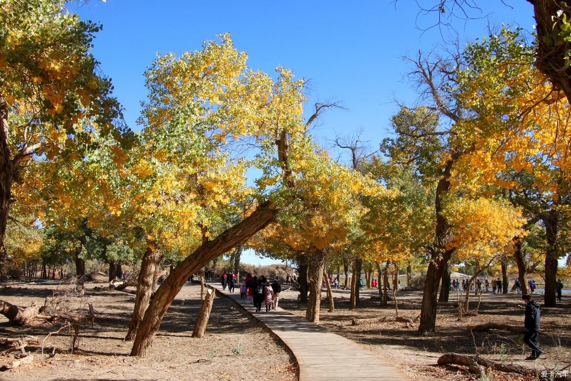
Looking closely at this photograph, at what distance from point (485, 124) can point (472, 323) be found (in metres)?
13.0

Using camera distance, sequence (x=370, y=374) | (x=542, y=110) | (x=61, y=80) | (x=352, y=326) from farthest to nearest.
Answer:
(x=352, y=326)
(x=370, y=374)
(x=542, y=110)
(x=61, y=80)

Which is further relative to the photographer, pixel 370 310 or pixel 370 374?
pixel 370 310

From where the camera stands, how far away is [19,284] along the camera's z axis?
34.3 metres

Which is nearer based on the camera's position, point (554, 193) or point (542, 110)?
point (542, 110)

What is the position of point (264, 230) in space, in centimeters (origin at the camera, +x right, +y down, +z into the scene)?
(-97, 184, 1992)

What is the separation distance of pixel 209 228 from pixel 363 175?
17.6 feet

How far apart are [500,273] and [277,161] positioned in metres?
47.7

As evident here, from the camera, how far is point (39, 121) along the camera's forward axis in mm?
8289

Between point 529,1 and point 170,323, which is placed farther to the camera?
point 170,323

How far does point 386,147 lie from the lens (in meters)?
14.5

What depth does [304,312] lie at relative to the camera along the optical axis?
73.3 ft

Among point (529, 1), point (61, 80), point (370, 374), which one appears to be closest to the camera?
point (529, 1)

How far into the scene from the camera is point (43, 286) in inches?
1458

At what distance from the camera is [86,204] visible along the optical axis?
10.2 metres

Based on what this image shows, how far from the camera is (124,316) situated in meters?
20.1

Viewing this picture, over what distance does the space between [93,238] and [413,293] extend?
30144mm

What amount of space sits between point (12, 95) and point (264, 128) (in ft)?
17.9

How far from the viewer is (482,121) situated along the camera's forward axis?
596 centimetres

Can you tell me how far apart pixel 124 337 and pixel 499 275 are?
46195mm

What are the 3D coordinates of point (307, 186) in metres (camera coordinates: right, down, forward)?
(0.46, -0.08, 8.95)

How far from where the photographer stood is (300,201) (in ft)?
29.6

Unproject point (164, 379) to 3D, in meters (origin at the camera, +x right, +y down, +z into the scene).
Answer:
(-2.30, 3.59, 8.17)
